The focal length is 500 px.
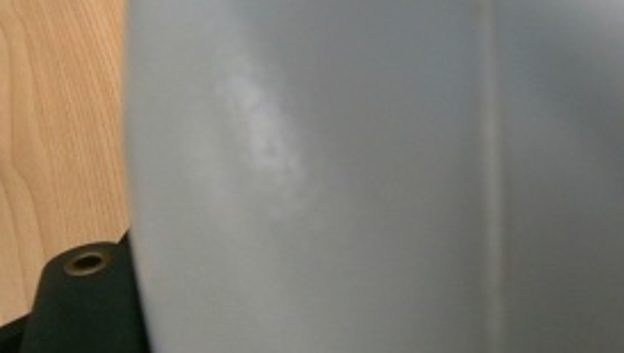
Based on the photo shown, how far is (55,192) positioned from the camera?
0.262 metres

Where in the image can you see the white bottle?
(456,126)

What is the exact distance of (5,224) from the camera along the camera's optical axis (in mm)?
252

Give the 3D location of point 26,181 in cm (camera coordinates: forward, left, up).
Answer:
(26.5, 15.1, -0.2)

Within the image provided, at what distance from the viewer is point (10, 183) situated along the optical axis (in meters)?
0.264

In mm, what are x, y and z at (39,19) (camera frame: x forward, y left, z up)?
(326, 182, 105)

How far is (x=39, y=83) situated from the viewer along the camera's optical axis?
0.298m

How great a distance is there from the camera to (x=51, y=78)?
0.300 meters

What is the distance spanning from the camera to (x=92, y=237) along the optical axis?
0.249 meters

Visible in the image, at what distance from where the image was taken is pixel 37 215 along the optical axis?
255 mm

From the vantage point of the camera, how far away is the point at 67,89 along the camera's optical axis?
11.64 inches

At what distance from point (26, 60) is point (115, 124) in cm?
8.3
